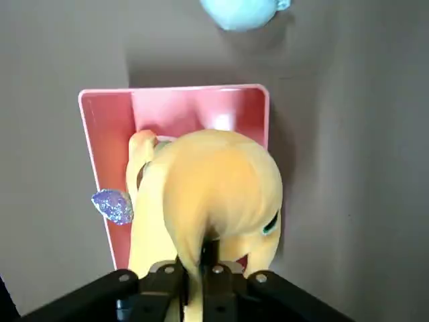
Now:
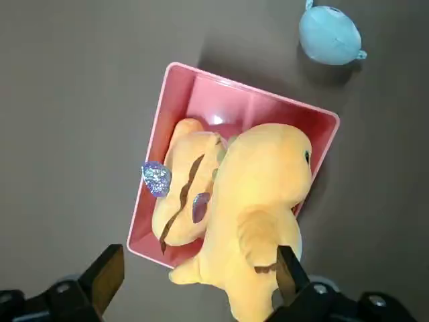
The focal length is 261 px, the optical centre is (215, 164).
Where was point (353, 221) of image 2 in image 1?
[350, 190]
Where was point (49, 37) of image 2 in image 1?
[2, 100]
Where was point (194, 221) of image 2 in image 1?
hidden
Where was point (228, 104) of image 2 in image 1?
[173, 108]
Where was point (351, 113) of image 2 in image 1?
[302, 71]
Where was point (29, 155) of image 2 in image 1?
[28, 211]
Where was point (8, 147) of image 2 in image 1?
[10, 209]
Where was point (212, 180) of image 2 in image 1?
hidden
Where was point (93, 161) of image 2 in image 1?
[79, 201]
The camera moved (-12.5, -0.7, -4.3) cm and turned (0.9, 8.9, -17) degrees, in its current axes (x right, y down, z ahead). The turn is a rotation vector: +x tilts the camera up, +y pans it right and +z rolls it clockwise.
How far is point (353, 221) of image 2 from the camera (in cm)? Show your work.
Same point in image 1: (350, 190)
Lens distortion: small
With the camera's turn undone = (350, 190) rotated by (-0.9, -8.9, 17) degrees = (290, 223)
Shift in x = 290 - 353 = -63 px
Pixels from centre = 290 - 215 = 75 px
Depth = (focal length * move right - pixels from centre * move ahead) / shift = (261 * (-12.5) - 75 * (-4.3)) / (-63) = (-3262.5 - (-322.5)) / (-63) = -2940 / (-63) = 46.7 cm
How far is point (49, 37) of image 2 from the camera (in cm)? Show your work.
Same point in image 1: (2, 100)
Lens distortion: small
With the camera's turn undone = (2, 100) rotated by (-0.9, -8.9, 17) degrees = (-40, 21)
Shift in x = -40 - 49 = -89 px
Pixels from centre = -40 - 215 = -255 px
Depth = (focal length * move right - pixels from centre * move ahead) / shift = (261 * (-12.5) - (-255) * (-4.3)) / (-89) = (-3262.5 - 1096.5) / (-89) = -4359 / (-89) = 49.0 cm
